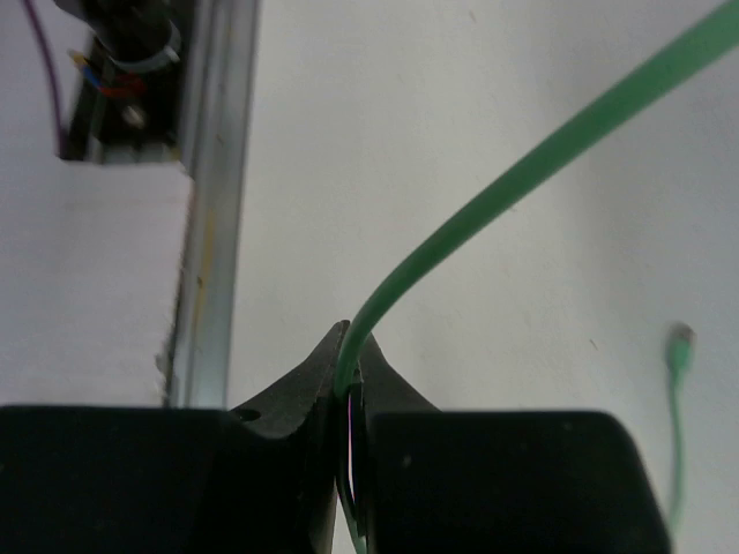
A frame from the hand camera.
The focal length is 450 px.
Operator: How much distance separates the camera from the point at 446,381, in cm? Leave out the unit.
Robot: 31.1
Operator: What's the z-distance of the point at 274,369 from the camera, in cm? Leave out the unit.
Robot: 31.3
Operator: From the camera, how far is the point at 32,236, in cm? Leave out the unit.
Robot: 34.4
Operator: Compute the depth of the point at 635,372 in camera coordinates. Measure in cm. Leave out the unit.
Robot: 31.3
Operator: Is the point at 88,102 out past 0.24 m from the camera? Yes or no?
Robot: yes
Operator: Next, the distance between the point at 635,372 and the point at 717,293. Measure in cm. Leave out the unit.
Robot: 9.3
